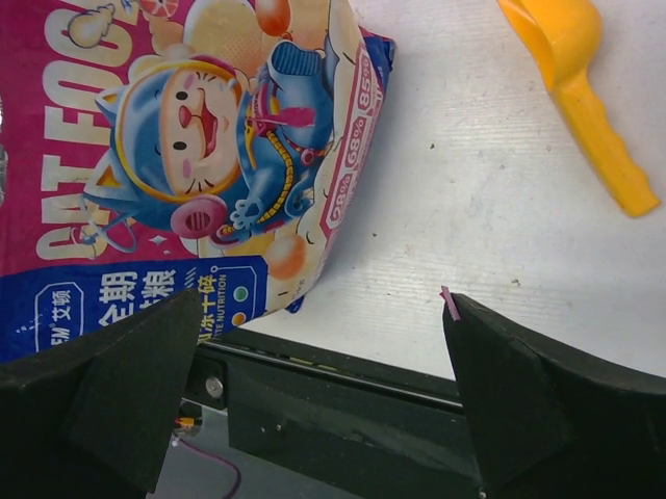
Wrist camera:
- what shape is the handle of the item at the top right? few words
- long, straight and narrow
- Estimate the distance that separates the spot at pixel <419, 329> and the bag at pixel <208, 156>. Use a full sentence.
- Measured in 3D, the distance from the spot at pixel <419, 329> to the bag at pixel <208, 156> is 0.270m.
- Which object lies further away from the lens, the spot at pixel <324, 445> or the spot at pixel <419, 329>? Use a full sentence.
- Comparing how far the spot at pixel <324, 445> and the spot at pixel <419, 329> are from the camera, the farther is the spot at pixel <324, 445>.
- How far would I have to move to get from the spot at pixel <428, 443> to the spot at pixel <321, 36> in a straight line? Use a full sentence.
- The actual distance between the spot at pixel <428, 443> and the spot at pixel <321, 36> is close to 0.391m.
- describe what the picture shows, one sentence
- A colorful cat food bag and a yellow-orange scoop lie on a white surface, with two dark gripper fingers reaching in from the bottom of the view.
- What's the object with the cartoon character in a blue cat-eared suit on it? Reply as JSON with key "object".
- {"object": "bag of cat food"}
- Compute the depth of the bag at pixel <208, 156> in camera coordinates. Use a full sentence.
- The camera sees the bag at pixel <208, 156> at a depth of 0.243m.
